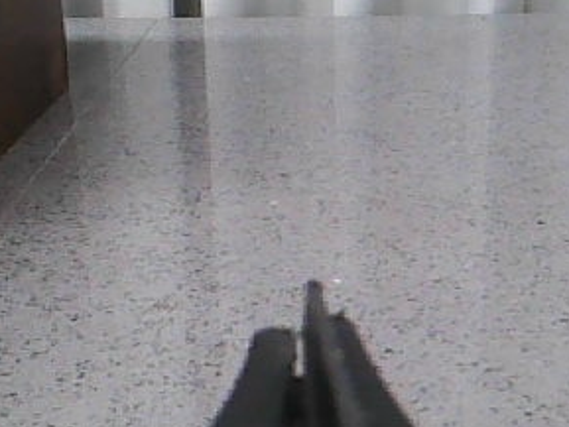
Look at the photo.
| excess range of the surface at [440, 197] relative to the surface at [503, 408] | 0.143 m. |
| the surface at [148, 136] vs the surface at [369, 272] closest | The surface at [369, 272]. |
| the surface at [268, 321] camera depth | 0.346 m. |
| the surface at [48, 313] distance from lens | 0.355 m. |
